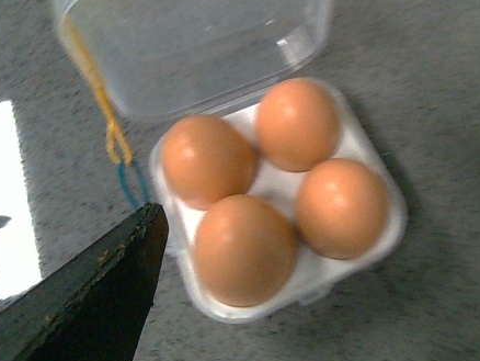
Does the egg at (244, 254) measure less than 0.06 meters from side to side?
yes
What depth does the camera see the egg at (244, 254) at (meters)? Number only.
0.16
